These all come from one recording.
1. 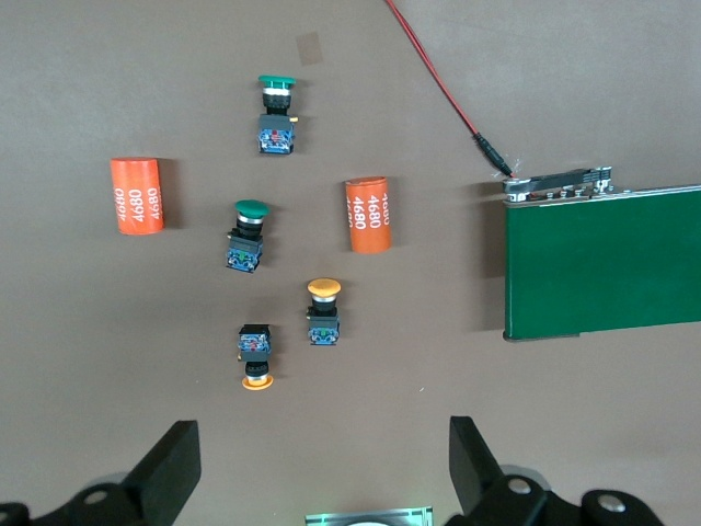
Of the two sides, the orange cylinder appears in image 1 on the left.
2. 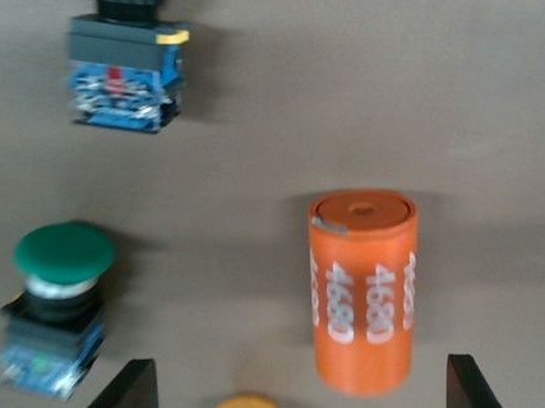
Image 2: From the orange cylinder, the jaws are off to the left as seen in the photo.
